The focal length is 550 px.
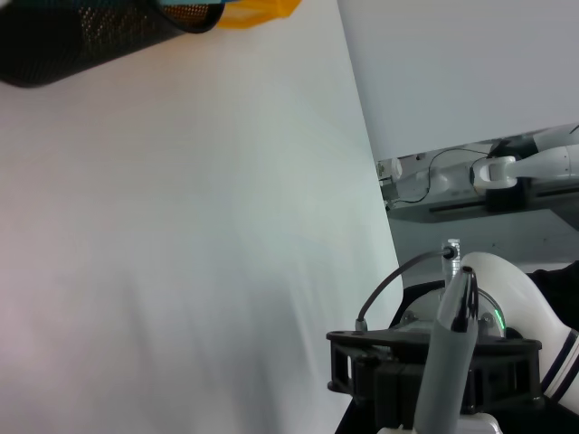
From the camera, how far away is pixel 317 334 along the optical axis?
53.7 cm

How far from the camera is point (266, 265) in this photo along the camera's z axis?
1.544ft

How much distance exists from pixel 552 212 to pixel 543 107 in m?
1.271

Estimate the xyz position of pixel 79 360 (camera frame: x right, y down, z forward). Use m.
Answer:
(-0.107, 0.074, 0.291)

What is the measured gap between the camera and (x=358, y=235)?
0.673 metres

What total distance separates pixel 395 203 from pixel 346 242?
131.6 cm

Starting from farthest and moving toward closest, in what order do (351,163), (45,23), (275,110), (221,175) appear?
(351,163), (275,110), (221,175), (45,23)

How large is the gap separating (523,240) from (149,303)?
1780 mm

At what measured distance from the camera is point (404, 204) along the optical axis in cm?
191.7

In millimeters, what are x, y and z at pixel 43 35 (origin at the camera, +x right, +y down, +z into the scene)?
(-105, -80, 243)

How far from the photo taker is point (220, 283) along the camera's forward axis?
1.342 feet

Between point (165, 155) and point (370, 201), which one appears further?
point (370, 201)

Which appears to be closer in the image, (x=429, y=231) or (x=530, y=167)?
(x=530, y=167)

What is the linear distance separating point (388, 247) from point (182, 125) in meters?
0.446

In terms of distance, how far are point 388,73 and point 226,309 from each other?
18.20 inches

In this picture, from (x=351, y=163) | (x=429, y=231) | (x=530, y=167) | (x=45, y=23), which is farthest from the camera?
(x=429, y=231)

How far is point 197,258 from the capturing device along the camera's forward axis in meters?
0.389

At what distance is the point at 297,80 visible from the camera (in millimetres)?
580

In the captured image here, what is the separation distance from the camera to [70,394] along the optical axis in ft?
0.927

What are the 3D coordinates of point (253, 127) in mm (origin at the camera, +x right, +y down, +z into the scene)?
(-26, -81, 485)

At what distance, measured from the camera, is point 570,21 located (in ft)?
2.088

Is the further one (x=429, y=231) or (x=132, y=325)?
(x=429, y=231)

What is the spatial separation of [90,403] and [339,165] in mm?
428
